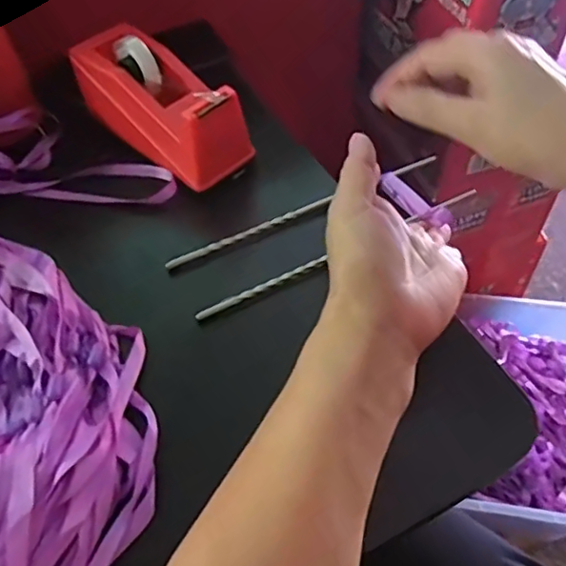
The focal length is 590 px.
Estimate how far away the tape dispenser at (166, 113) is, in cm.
46.3
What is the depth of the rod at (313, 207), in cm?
44.2
